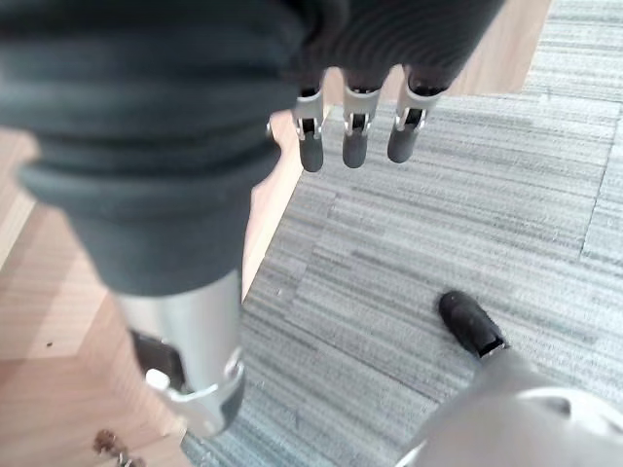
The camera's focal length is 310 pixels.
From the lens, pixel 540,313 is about 489 mm away.
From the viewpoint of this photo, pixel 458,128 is 608 mm away.
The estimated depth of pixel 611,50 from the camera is 535 mm.
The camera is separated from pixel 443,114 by 627 mm.
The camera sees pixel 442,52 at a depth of 69 mm.
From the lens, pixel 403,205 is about 609 mm away.
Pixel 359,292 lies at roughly 596 mm from the camera.
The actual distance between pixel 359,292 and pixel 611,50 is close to 631 mm.
